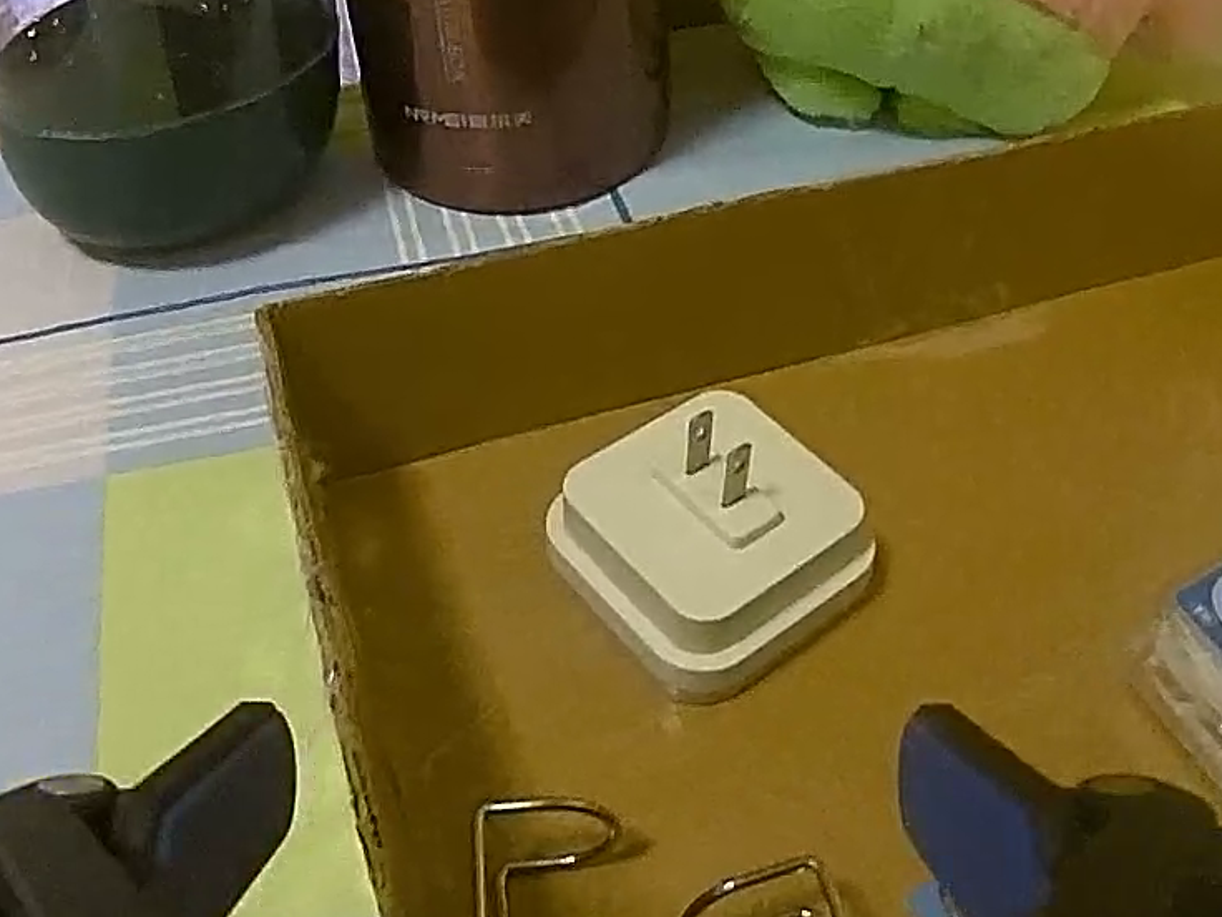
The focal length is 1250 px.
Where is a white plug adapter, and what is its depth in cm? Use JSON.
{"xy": [714, 544], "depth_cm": 27.3}
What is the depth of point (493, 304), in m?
0.304
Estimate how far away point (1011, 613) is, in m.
0.290
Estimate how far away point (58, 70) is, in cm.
34.8
